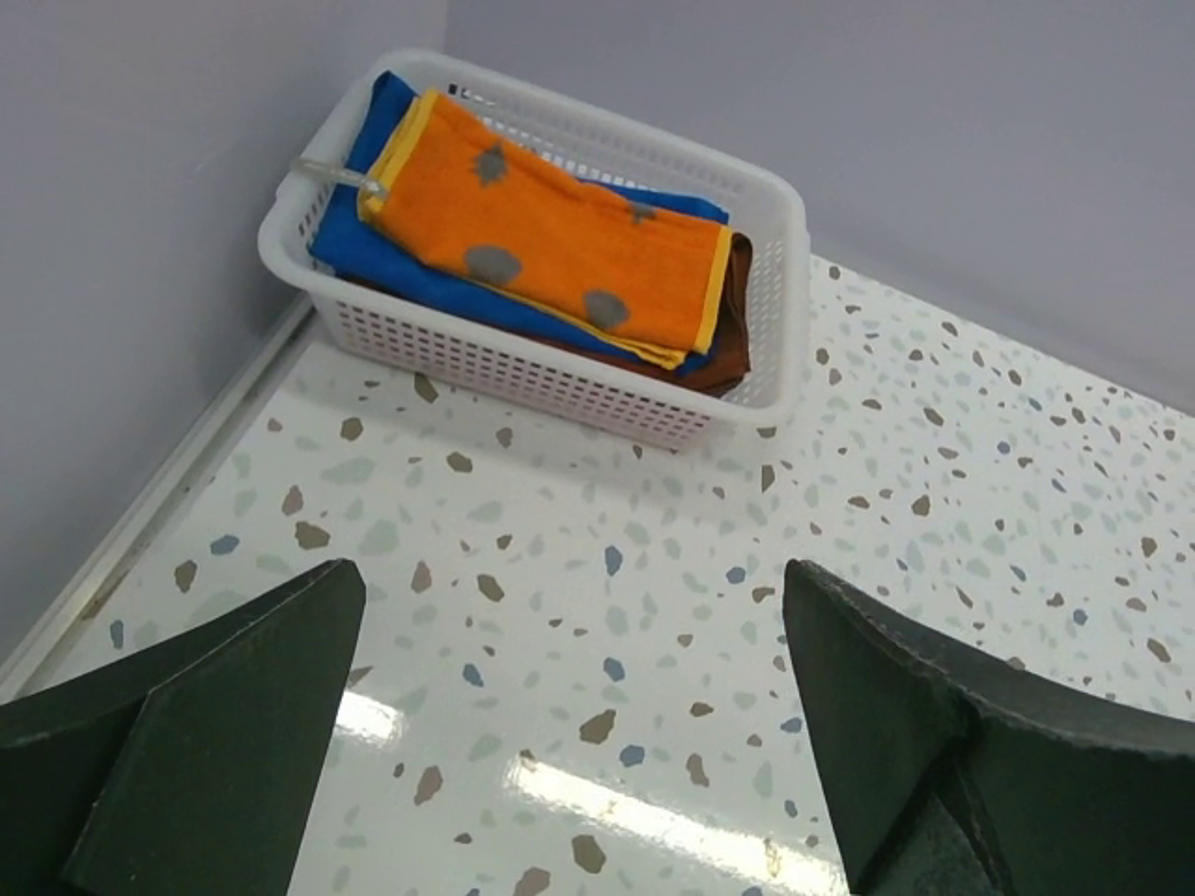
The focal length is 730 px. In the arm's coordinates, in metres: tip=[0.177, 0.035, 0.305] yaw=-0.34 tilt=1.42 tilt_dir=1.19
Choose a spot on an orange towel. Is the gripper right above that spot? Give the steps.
Orange towel: at (492, 215)
Going straight down, the gripper lands at: (453, 788)
Gap right in the image ≈ -0.019 m, after correcting for the viewing angle (in raw pixels, the point is right of the landing spot)
Gap up in the image ≈ 0.360 m
Image right, in the arm's axes = (cos(yaw), sin(yaw)) = (cos(-0.34), sin(-0.34)) = (0.943, -0.333)
Image up, in the arm's axes = (-sin(yaw), cos(yaw)) = (0.333, 0.943)
Move = gap right × image right + gap up × image up = -0.019 × (0.943, -0.333) + 0.360 × (0.333, 0.943) = (0.102, 0.346) m
Goal = tip + move = (0.177, 0.035) + (0.102, 0.346) = (0.279, 0.381) m
Distance to move = √(0.102² + 0.346²) = 0.361 m
Lined up (within 0.02 m)? 0.361 ≥ 0.02, so no
